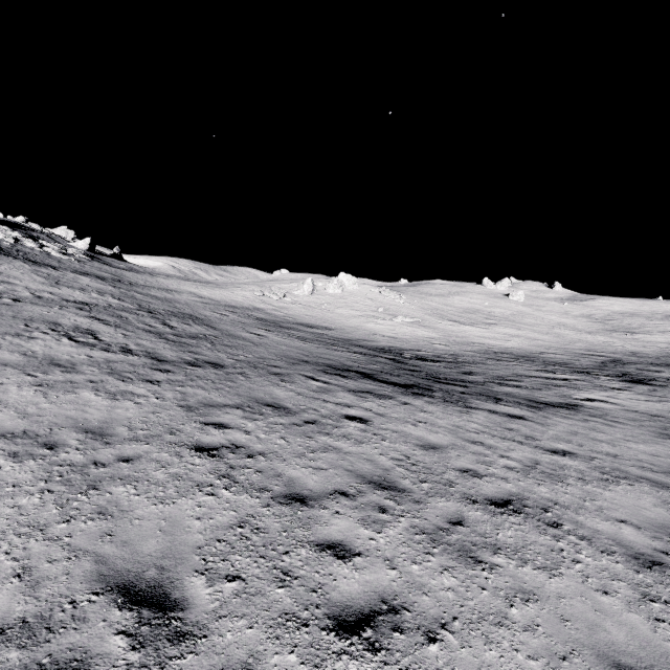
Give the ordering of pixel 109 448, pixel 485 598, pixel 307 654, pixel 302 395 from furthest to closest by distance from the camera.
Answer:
pixel 302 395, pixel 109 448, pixel 485 598, pixel 307 654

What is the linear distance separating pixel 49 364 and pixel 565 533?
12866 mm

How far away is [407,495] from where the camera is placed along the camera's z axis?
6.26 m

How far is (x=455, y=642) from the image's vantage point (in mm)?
3680

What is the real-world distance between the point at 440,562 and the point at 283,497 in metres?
2.56

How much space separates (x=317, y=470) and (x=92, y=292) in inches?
863

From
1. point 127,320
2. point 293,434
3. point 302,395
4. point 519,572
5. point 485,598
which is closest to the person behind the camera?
point 485,598

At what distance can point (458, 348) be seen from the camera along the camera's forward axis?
30.5 meters

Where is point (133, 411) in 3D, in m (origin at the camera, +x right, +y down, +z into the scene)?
(-4.59, 1.75, 7.63)

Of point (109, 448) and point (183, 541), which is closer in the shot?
point (183, 541)

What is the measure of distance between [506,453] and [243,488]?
6872 mm

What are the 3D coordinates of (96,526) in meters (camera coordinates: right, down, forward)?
(-3.14, 2.52, 4.41)

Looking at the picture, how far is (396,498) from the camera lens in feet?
20.0

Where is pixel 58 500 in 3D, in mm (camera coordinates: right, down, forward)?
(-3897, 2335, 4715)

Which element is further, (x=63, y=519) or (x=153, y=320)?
(x=153, y=320)

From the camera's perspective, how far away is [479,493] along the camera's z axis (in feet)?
22.1

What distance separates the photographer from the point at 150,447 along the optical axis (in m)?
6.37

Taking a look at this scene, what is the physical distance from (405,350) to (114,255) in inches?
2116

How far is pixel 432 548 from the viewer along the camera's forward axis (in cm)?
504

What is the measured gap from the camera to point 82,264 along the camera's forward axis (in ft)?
112

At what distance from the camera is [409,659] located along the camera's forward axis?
3439mm

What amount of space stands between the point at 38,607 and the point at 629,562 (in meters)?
8.01

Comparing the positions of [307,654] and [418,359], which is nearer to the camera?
[307,654]
